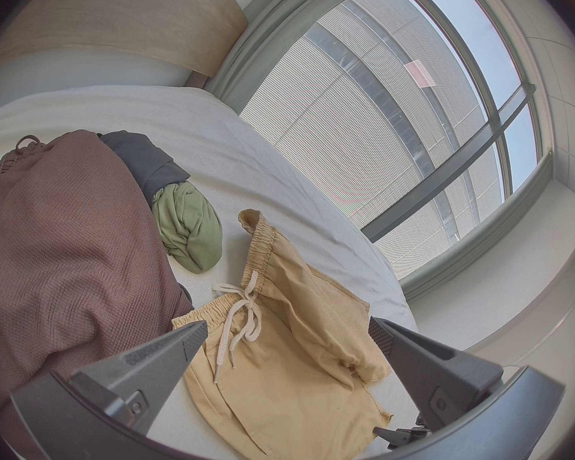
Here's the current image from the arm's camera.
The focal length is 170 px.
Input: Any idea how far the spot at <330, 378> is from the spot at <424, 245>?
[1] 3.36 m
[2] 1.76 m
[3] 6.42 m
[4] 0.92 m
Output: 2
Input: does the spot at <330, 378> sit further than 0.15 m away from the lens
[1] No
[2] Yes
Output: 2
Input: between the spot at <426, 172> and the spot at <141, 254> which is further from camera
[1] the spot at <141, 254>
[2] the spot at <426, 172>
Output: 2
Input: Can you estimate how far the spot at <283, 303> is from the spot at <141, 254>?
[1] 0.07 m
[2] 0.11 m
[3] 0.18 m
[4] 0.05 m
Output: 3
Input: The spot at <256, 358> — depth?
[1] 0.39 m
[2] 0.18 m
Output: 2
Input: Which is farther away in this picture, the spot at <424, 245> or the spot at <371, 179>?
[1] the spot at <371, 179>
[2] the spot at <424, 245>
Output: 2
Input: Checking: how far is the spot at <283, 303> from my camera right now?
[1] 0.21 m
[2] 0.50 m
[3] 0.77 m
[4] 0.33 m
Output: 1
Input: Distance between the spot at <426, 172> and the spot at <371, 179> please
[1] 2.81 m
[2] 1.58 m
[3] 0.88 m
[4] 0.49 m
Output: 4
